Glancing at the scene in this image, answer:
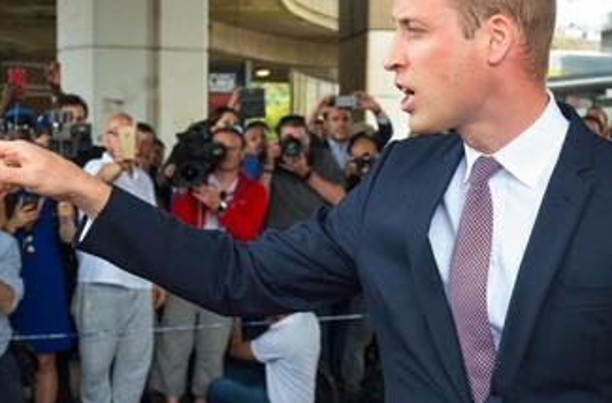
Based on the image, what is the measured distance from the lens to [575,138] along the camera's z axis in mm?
2264

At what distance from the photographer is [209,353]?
828 centimetres

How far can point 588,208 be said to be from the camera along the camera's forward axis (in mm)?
2145

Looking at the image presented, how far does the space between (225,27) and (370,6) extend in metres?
19.6

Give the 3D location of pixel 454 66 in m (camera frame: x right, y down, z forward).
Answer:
(0.29, -0.26, 2.16)

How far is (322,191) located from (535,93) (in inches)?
247

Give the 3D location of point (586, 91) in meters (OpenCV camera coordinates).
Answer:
(8.45, -3.34, 33.54)

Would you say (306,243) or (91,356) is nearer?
(306,243)

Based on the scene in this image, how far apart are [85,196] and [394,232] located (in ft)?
2.16

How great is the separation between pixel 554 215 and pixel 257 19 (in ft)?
116

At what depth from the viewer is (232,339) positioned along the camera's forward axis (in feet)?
27.7

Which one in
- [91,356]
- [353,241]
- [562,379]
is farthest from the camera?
[91,356]

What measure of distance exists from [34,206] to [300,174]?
2200 millimetres

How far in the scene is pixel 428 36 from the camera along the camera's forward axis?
2165 mm

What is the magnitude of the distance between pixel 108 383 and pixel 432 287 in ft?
18.6

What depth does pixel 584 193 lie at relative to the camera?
2.15 m

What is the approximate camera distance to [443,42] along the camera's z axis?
2154mm

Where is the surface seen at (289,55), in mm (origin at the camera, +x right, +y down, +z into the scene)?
(-704, -6072, 45279)

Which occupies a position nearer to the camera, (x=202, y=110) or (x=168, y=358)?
(x=168, y=358)

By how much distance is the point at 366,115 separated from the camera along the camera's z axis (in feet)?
71.3

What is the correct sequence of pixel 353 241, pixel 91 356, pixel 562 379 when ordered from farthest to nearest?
pixel 91 356, pixel 353 241, pixel 562 379

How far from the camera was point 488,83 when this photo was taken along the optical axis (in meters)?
2.18

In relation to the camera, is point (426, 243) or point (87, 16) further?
point (87, 16)
